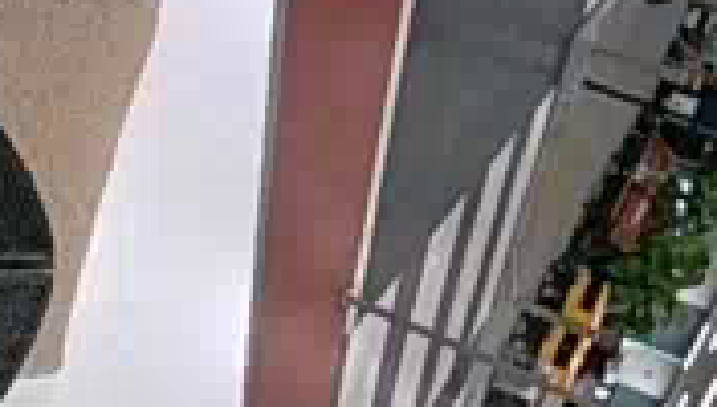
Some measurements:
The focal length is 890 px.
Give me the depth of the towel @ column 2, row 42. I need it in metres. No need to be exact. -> 0.3 meters.
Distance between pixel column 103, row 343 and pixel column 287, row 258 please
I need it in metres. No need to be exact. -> 2.7 meters.
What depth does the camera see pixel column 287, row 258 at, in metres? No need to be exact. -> 3.2 meters.
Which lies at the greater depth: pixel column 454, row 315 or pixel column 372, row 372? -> Pixel column 454, row 315.
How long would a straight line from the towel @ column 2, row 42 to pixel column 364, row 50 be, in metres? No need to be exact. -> 2.9 meters.
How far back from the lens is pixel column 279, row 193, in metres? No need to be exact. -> 2.9 meters.
